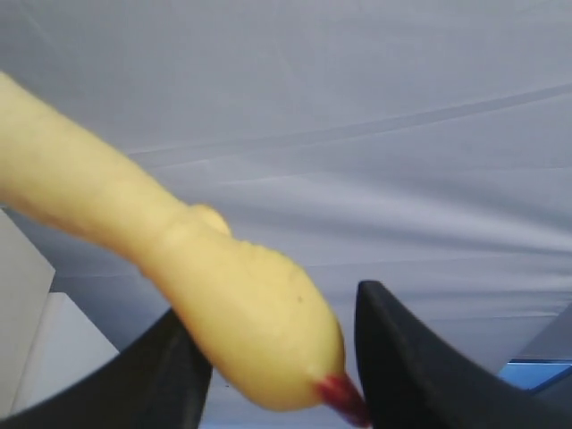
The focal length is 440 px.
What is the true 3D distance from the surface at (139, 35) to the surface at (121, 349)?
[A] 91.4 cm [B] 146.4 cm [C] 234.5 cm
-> A
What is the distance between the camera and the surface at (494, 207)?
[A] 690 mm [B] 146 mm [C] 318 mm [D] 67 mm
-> A
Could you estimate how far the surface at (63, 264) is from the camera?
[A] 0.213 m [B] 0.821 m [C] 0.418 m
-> B
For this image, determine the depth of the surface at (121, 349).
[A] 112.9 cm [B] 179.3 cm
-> A
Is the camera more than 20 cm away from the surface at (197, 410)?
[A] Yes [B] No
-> B
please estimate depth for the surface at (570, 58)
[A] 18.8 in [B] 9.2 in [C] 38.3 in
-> A
